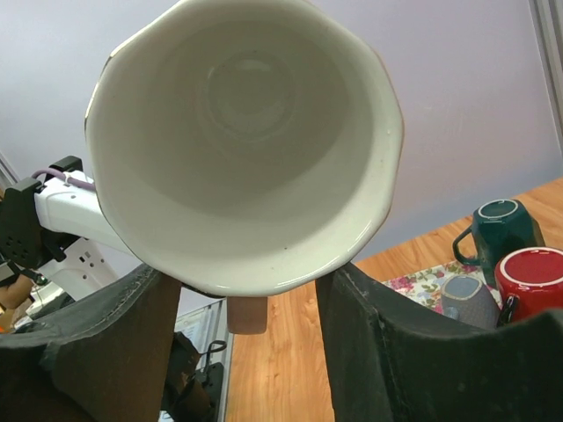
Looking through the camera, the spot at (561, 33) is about 26in away.
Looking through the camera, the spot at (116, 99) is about 4in away.
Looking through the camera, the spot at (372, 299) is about 4in away.
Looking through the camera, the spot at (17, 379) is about 2in away.
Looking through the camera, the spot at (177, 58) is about 4in away.
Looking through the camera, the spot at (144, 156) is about 4in away.
